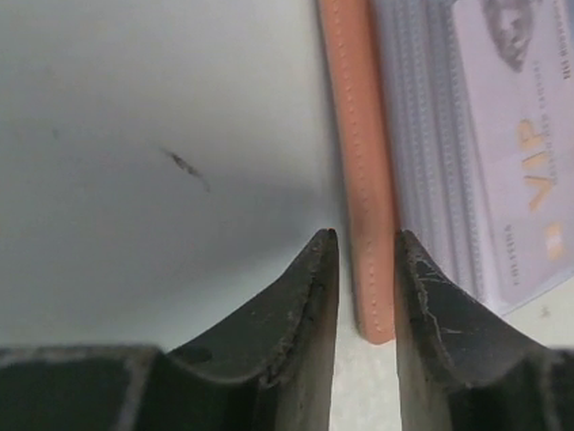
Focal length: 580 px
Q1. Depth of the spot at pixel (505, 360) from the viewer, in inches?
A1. 2.8 inches

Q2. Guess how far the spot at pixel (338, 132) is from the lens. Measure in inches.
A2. 6.2 inches

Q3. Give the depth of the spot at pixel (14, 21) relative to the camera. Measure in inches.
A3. 5.0 inches

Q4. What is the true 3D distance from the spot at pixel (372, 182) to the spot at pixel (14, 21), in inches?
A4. 3.6 inches

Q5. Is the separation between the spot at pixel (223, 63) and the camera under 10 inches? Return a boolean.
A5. true

